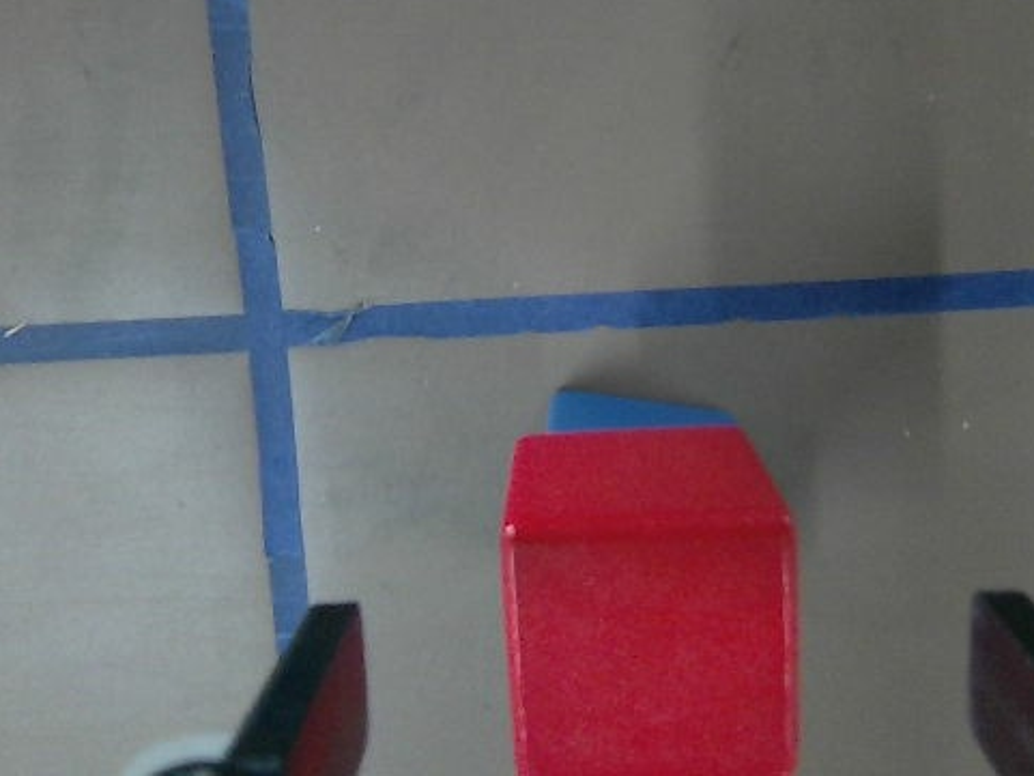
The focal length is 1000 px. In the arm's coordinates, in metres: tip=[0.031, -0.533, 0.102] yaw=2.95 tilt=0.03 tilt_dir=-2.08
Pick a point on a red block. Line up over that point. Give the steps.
Red block: pixel (648, 540)
Where the gripper would land: (656, 596)
Gap right in the image ≈ -0.001 m
Gap up in the image ≈ 0.010 m
Image right, in the arm's axes = (cos(yaw), sin(yaw)) = (cos(2.95), sin(2.95)) = (-0.982, 0.190)
Image up, in the arm's axes = (-sin(yaw), cos(yaw)) = (-0.190, -0.982)
Move = gap right * image right + gap up * image up = -0.001 * (-0.982, 0.190) + 0.010 * (-0.190, -0.982) = (-0.001, -0.010) m
New position = tip + move = (0.031, -0.533) + (-0.001, -0.010) = (0.030, -0.543) m
Distance to move = sqrt((-0.001)^2 + (-0.010)^2) = 0.010 m
Lined up before the move (within 0.02 m)? 0.010 < 0.02, so yes
